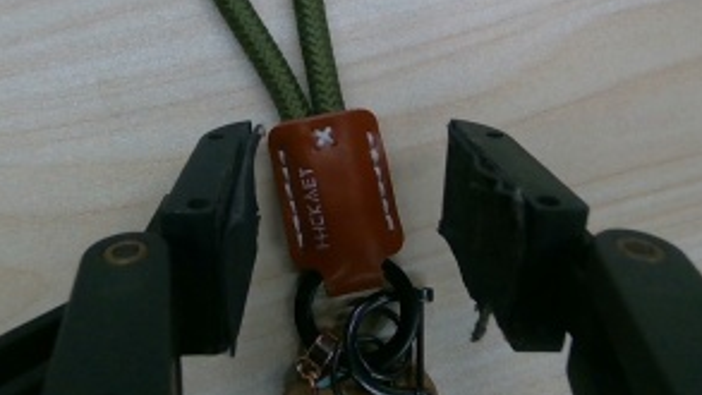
**Question:** Please work out how wide the orange tag at (331, 166) is.
(A) 24 millimeters
(B) 38 millimeters
**Answer:** A

**Question:** Depth reading at the orange tag at (331, 166)?
(A) 215 millimeters
(B) 111 millimeters
(C) 417 millimeters
**Answer:** B

**Question:** how long is the orange tag at (331, 166)
(A) 38 millimeters
(B) 27 millimeters
(C) 55 millimeters
**Answer:** A

